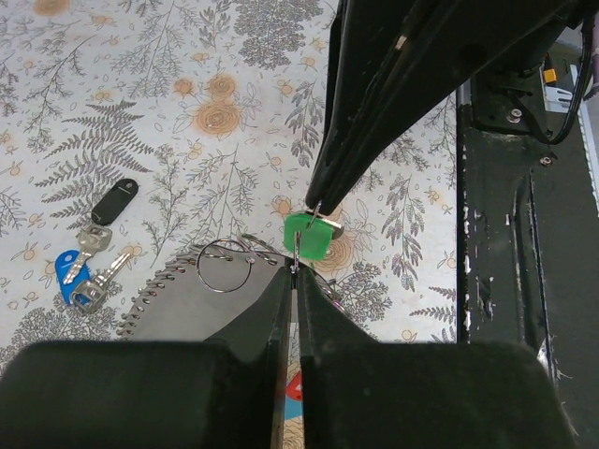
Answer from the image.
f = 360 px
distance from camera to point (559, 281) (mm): 291
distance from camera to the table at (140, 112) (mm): 354
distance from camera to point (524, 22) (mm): 81
